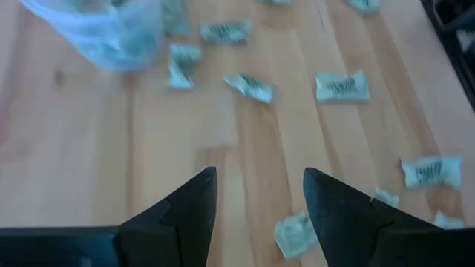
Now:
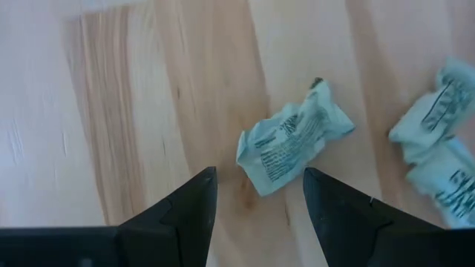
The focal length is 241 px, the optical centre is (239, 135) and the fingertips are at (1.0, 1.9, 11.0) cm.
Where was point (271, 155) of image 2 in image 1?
[293, 238]
